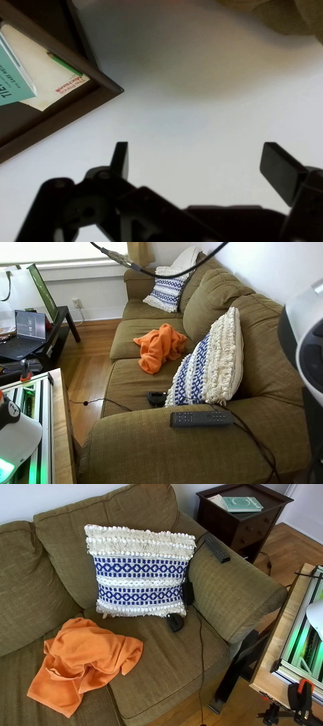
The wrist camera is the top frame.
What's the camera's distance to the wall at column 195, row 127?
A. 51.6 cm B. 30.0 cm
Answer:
A
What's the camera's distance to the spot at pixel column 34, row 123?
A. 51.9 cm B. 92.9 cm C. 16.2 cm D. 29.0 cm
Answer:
A
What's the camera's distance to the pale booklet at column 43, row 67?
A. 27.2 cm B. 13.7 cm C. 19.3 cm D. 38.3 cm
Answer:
D
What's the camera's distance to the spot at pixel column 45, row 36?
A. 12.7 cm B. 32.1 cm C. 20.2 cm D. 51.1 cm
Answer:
B
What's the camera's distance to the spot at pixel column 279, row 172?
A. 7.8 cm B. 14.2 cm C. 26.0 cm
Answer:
B
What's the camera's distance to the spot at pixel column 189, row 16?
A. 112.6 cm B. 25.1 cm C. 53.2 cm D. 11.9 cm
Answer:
C
